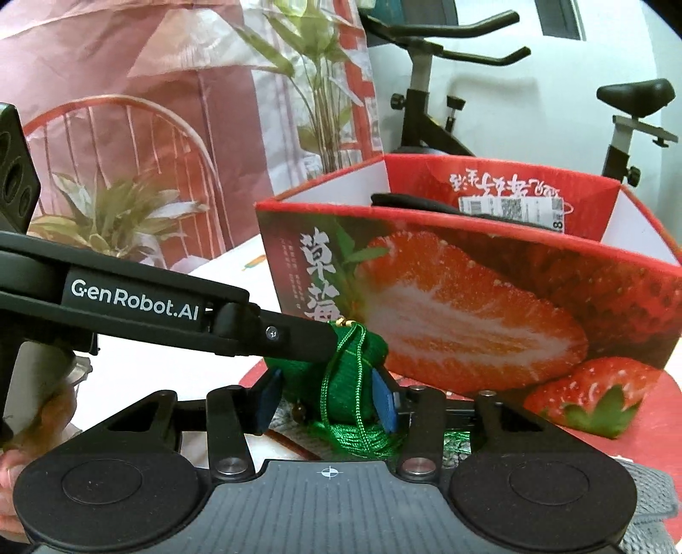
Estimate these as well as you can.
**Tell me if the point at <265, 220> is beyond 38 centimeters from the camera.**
Nope

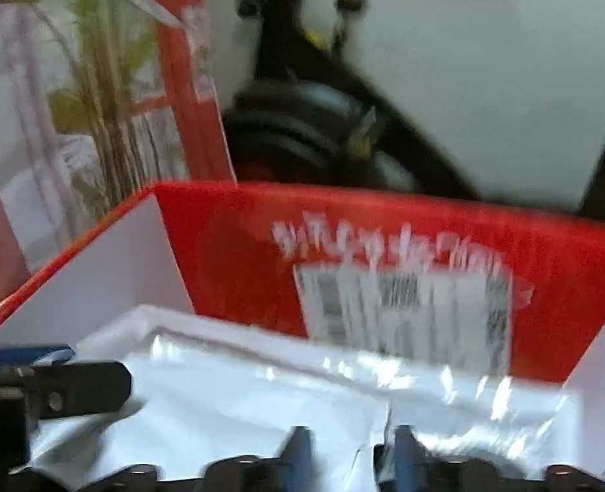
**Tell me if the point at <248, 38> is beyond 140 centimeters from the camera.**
Nope

